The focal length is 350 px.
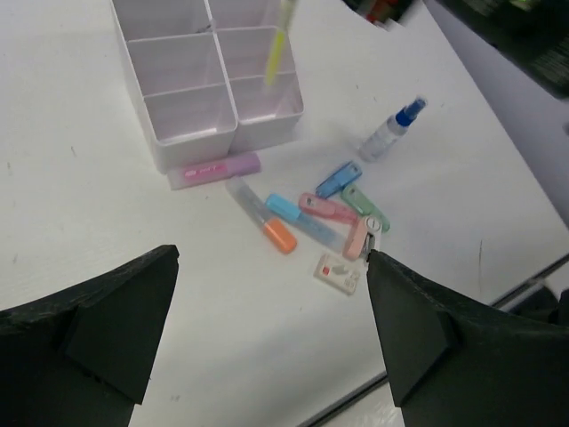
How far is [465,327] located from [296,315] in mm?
360

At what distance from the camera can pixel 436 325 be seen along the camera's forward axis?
0.265 feet

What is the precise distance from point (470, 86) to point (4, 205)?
0.78 metres

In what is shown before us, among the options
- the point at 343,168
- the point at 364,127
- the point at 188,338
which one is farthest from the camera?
the point at 364,127

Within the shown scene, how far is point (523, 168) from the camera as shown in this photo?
25.71 inches

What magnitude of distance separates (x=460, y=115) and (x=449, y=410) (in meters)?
0.69

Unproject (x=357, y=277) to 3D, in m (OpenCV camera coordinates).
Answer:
(0.093, 0.077, 0.445)

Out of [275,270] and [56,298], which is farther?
[275,270]

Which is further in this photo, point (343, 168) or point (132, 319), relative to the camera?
point (343, 168)

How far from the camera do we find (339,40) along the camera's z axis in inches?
24.26

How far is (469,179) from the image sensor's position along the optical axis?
23.41 inches

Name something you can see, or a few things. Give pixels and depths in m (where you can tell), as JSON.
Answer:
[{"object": "tray", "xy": [183, 132]}, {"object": "eraser", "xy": [339, 273], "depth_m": 0.437}, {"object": "orange cap", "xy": [267, 223], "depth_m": 0.431}, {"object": "bottle", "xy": [388, 132], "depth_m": 0.474}, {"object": "blue marker", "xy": [298, 218], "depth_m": 0.448}, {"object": "pen", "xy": [278, 44]}]

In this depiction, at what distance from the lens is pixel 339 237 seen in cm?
46.2

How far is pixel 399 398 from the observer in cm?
10.6

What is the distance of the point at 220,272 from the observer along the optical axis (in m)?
0.41

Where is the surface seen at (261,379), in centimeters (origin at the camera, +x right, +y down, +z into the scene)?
(-2.5, 17.7, 37.8)

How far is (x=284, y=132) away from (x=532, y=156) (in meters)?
0.53

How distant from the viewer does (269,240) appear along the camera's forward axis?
43.9 cm
